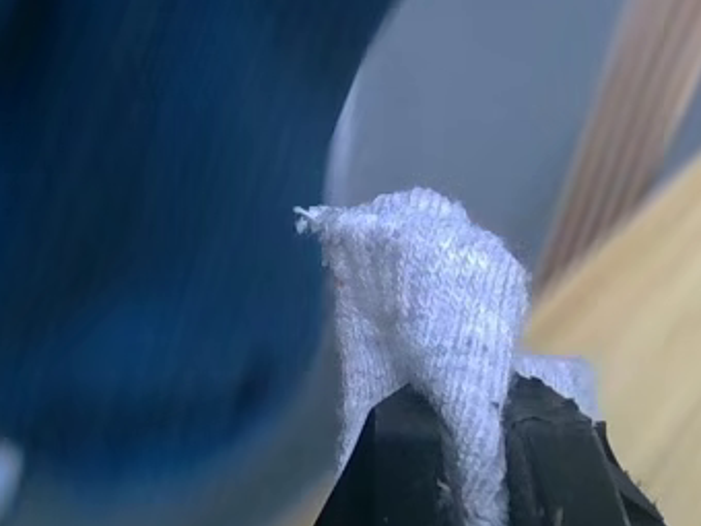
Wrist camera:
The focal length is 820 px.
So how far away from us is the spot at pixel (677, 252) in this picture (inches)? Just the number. 13.0
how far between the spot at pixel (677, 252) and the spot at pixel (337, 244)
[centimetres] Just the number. 26.6
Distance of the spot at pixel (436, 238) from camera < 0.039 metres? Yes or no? No
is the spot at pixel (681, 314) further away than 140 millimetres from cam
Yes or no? Yes
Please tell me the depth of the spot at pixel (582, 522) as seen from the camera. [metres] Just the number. 0.064
